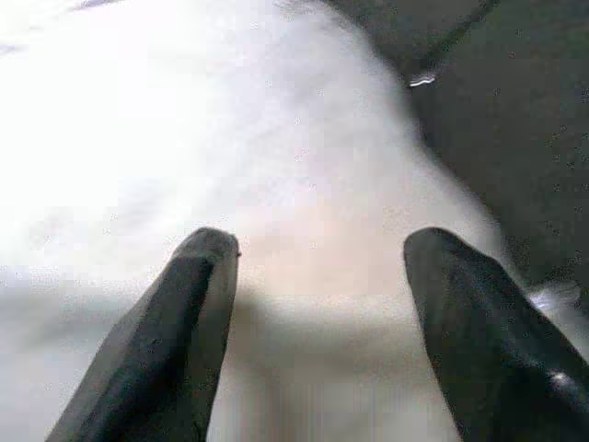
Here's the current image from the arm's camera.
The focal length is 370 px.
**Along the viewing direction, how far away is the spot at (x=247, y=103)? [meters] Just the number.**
0.18

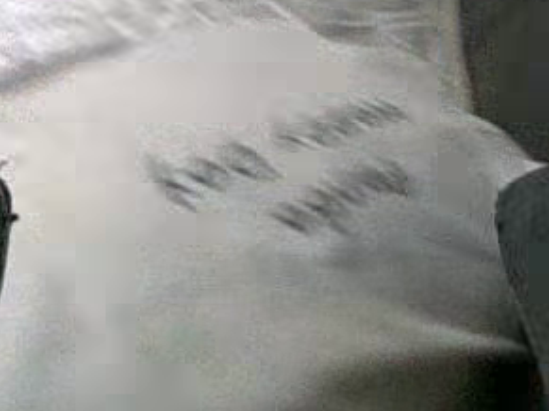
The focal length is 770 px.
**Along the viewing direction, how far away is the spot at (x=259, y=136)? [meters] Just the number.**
0.38

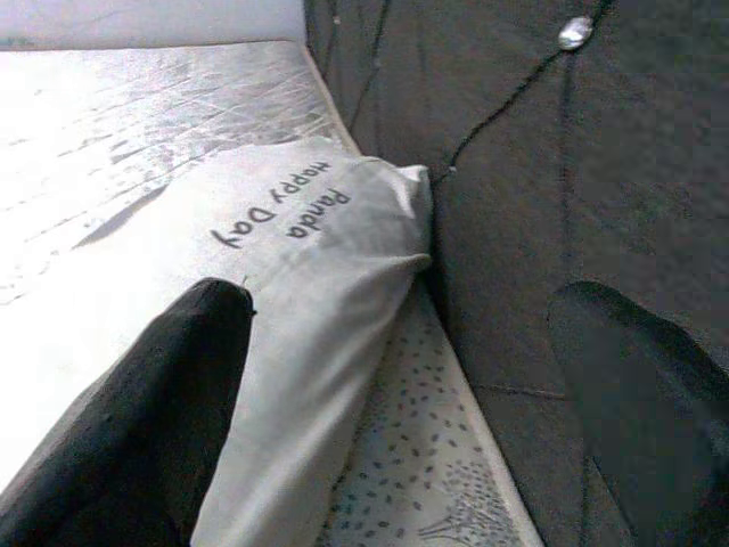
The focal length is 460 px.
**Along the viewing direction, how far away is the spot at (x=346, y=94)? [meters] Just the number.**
0.82

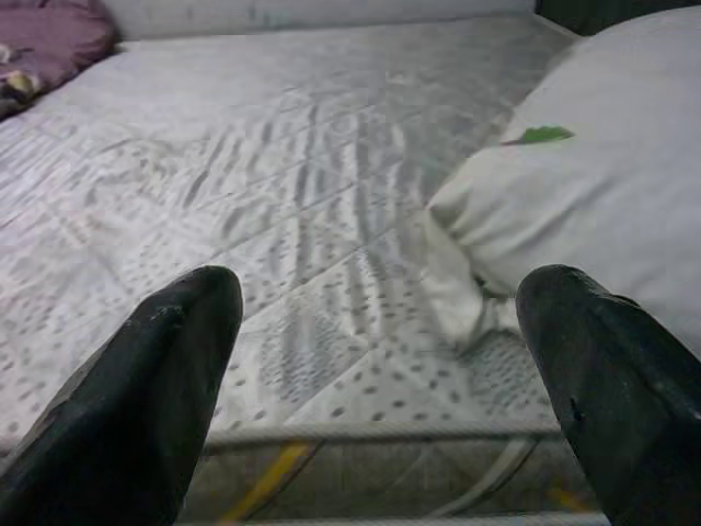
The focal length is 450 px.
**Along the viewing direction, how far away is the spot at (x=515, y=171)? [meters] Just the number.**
0.31

